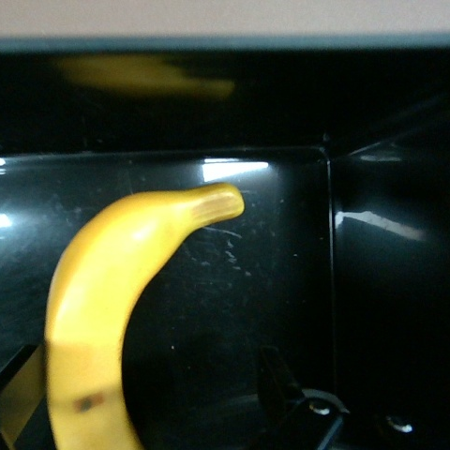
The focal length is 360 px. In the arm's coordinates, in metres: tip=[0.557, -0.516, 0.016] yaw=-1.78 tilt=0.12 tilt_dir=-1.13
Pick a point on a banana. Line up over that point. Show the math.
Banana: at (106, 282)
Spot straight below the gripper: (149, 352)
Gap right in the image ≈ -0.017 m
Gap up in the image ≈ 0.042 m
Image right, in the arm's axes = (cos(yaw), sin(yaw)) = (cos(-1.78), sin(-1.78)) = (-0.208, -0.978)
Image up, in the arm's axes = (-sin(yaw), cos(yaw)) = (0.978, -0.208)
Move = gap right × image right + gap up × image up = -0.017 × (-0.208, -0.978) + 0.042 × (0.978, -0.208) = (0.045, 0.008) m
New position = tip + move = (0.557, -0.516) + (0.045, 0.008) = (0.602, -0.508) m
Distance to move = √(0.045² + 0.008²) = 0.046 m
Lined up already (within 0.02 m)? 0.046 ≥ 0.02, so no
